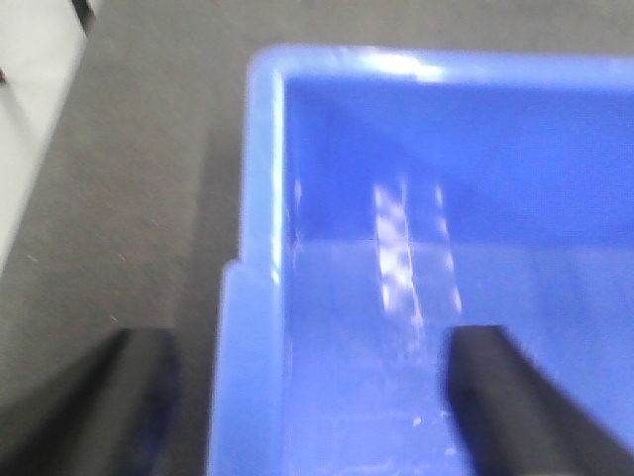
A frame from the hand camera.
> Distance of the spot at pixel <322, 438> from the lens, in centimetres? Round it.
about 32 centimetres
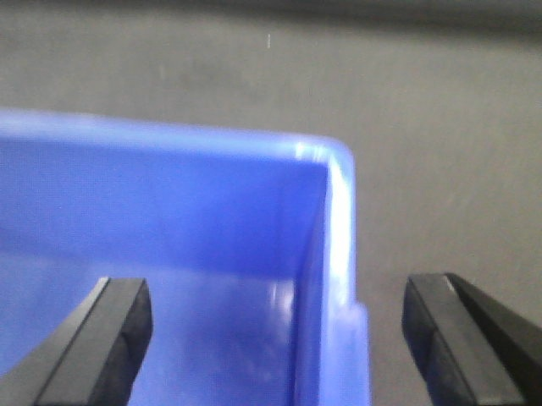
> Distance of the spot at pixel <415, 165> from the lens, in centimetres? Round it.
about 53 centimetres
